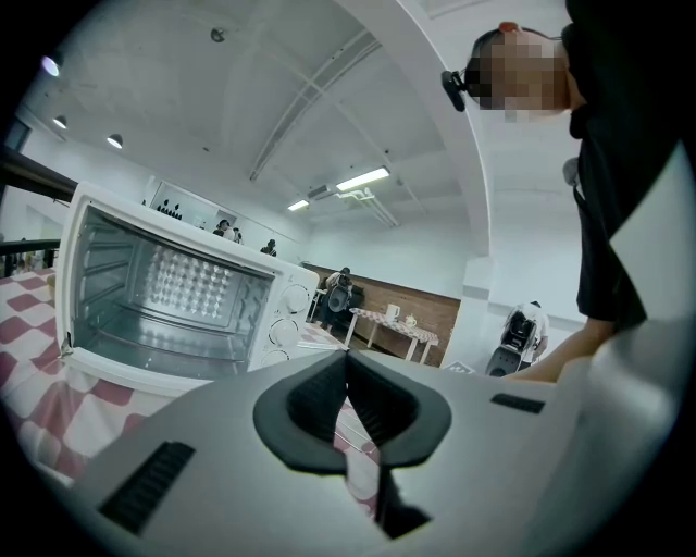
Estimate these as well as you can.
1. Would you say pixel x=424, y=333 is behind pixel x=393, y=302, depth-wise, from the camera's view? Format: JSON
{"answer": false}
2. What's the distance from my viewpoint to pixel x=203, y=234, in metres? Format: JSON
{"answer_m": 0.18}
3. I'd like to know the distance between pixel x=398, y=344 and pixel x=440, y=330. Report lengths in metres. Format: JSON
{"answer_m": 0.83}
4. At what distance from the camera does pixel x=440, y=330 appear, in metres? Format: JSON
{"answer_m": 2.51}
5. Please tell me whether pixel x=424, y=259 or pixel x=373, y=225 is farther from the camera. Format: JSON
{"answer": "pixel x=373, y=225"}
